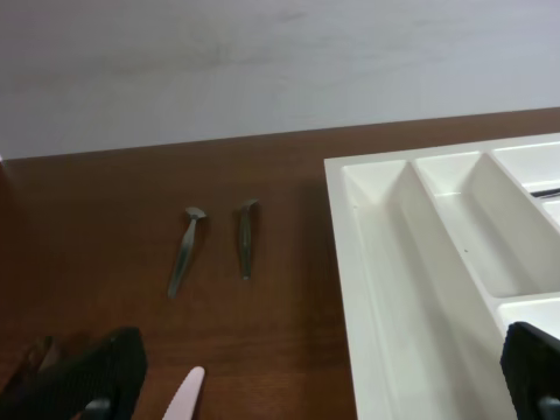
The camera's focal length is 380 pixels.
- How much distance separates the camera from the white tray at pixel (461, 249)?
A. 18 cm B. 29 cm
- B. 29 cm
- How much distance separates the camera from the metal spoon at pixel (194, 211)?
A. 44 cm B. 23 cm C. 13 cm
- A. 44 cm
- Determine the left-right offset of the white tray from the fingertips.
A. right 10 cm B. left 10 cm
- A. right 10 cm
